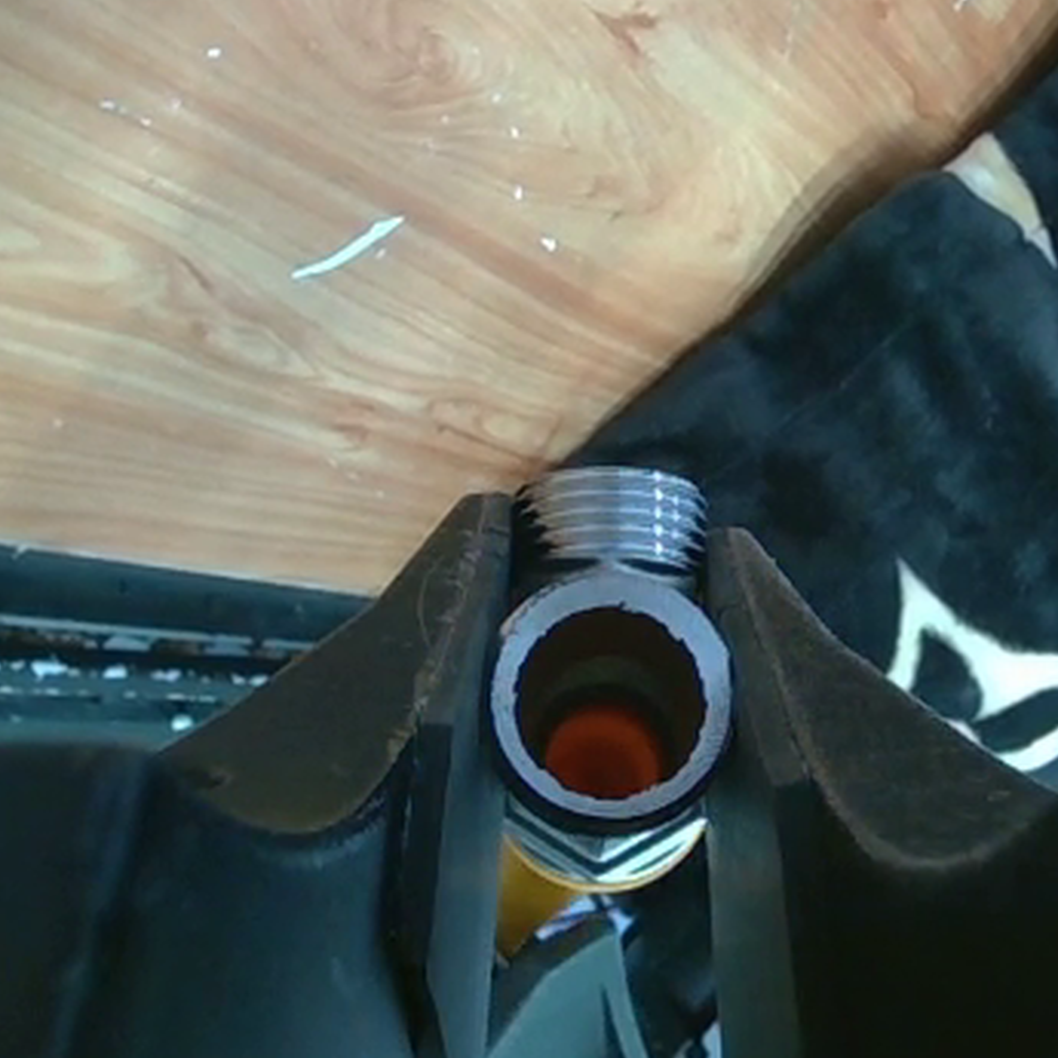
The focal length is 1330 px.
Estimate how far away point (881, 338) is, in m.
0.465
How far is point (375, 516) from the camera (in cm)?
43.2
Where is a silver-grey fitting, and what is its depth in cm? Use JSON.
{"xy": [608, 688], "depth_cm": 12.1}
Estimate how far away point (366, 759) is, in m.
0.079
